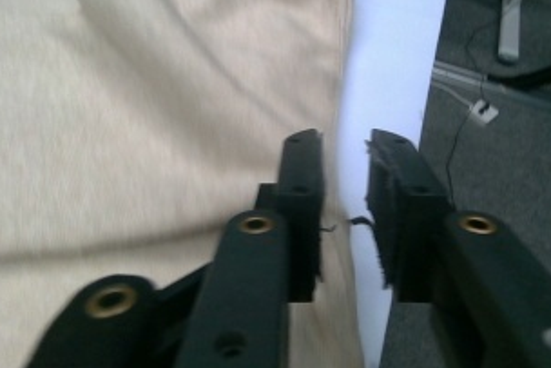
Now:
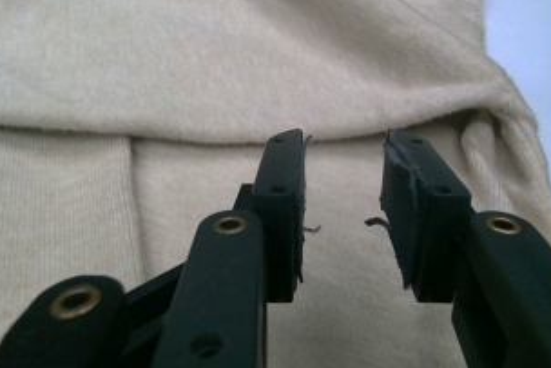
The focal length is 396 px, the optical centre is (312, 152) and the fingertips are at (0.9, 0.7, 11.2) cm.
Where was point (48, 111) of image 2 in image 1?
out of view
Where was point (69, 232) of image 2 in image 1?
out of view
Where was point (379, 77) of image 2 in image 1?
[200, 159]
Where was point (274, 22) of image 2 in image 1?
[109, 83]
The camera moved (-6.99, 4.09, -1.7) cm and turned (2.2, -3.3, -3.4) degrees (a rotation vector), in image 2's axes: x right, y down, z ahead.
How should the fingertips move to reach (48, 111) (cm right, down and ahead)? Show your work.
In image 1: out of view, so can't triangulate
Depth ≈ 16.2 cm
Right of the camera ≈ -11.0 cm
Down from the camera ≈ -1.7 cm
Offset = (right, down, depth) - fingertips = (-11.0, -1.7, 16.2) - (0.9, 0.7, 11.2) = (-11.9, -2.4, 5.0) cm
If I closed now, would that point be between the fingertips? no
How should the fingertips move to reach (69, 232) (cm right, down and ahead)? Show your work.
In image 1: out of view, so can't triangulate
Depth ≈ 12.8 cm
Right of the camera = (x - centre x) * depth / focal length = (69 - 312) * 12.8 / 396 = -7.9 cm
Down from the camera = (y - centre y) * depth / focal length = (232 - 152) * 12.8 / 396 = 2.6 cm
Offset = (right, down, depth) - fingertips = (-7.9, 2.6, 12.8) - (0.9, 0.7, 11.2) = (-8.8, 1.9, 1.6) cm
If I closed now, would that point be between the fingertips? no
